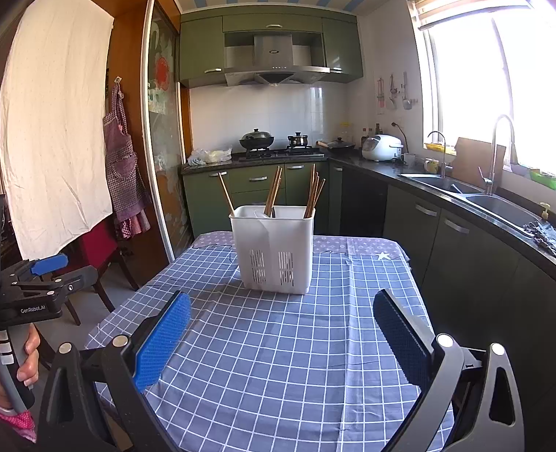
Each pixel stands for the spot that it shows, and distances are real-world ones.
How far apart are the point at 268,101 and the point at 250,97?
0.198 metres

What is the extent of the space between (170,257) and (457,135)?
217.6 centimetres

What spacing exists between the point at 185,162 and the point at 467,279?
2.230 metres

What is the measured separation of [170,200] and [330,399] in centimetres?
163.8

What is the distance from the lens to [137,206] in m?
1.233

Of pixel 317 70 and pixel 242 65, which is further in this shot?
pixel 242 65

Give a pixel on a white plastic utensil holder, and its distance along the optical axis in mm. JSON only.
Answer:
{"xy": [275, 248], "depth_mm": 388}

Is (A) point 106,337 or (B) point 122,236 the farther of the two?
(B) point 122,236

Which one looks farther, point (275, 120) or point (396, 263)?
point (275, 120)

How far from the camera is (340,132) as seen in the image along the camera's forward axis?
234.3cm

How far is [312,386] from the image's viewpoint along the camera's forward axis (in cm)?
23.9

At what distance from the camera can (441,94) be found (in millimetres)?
1136

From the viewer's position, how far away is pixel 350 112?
86.70 inches

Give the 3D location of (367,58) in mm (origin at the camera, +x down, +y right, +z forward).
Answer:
(-1673, 878, 1647)

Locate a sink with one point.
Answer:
(493, 206)

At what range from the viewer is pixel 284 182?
1930 mm

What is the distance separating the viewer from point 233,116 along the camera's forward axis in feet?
6.962

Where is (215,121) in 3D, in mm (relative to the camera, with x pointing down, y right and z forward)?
(-1096, -648, 2114)

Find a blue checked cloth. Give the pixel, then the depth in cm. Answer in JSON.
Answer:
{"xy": [281, 349], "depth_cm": 30.4}

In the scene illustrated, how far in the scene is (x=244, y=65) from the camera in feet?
6.170
